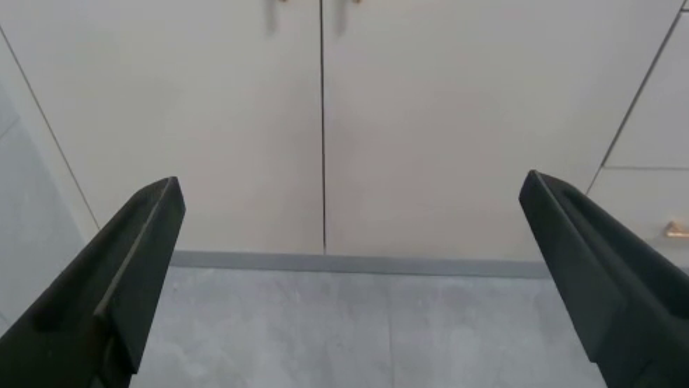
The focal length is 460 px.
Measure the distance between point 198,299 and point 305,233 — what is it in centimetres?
29.0

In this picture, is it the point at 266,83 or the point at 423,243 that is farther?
the point at 423,243

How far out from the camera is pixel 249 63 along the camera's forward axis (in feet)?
1.920

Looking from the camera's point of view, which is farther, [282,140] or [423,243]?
[423,243]

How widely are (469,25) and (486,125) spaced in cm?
14.7

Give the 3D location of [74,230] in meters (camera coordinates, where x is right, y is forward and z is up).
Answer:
(-0.484, 0.789, -0.065)

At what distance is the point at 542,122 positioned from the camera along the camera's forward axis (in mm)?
640

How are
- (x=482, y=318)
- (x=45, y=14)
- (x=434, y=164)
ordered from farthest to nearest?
(x=482, y=318), (x=434, y=164), (x=45, y=14)

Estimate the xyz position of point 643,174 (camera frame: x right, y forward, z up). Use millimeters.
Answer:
(445, 701, 29)

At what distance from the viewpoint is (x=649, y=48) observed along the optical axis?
56.9cm

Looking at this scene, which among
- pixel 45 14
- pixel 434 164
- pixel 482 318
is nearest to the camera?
pixel 45 14

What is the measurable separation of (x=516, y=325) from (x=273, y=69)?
0.644 meters

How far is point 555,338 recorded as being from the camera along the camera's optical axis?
2.781 ft

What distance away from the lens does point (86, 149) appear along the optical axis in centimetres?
68.0

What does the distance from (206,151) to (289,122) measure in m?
0.139

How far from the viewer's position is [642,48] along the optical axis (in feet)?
1.866

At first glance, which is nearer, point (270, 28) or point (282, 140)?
point (270, 28)

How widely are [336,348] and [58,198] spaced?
0.551 metres

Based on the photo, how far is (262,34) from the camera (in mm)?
559

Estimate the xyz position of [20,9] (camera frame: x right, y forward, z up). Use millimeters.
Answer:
(-396, 539, 226)

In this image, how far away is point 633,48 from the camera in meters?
0.569

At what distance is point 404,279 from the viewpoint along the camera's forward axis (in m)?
0.948

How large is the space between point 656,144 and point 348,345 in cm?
58.1
